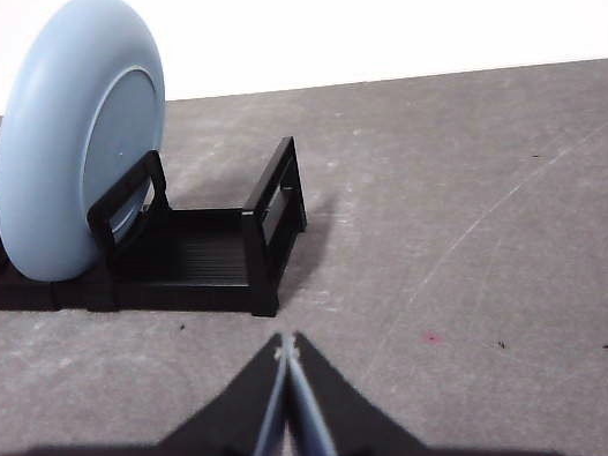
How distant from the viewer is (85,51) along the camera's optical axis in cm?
29.1

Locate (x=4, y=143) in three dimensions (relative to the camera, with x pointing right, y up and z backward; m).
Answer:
(-0.155, 0.044, -0.268)

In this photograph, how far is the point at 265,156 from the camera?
0.581 metres

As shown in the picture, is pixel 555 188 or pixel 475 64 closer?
pixel 555 188

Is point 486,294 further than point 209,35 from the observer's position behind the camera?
No

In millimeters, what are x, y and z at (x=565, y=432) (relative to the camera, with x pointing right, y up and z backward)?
(120, -94, -240)

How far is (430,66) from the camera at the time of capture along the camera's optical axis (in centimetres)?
75.0

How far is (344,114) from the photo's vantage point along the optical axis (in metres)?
0.659

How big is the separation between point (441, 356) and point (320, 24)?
1.915ft

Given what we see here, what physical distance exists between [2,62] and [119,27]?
680 millimetres

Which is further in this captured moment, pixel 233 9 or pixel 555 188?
pixel 233 9

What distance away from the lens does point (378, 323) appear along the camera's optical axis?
320 mm

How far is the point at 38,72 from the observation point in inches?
10.66

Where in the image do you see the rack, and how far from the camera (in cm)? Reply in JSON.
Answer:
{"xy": [200, 253], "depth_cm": 40.9}

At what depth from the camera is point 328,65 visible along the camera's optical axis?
2.538 ft

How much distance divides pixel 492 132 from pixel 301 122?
228 millimetres

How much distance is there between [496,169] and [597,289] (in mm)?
177

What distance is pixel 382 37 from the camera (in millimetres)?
743
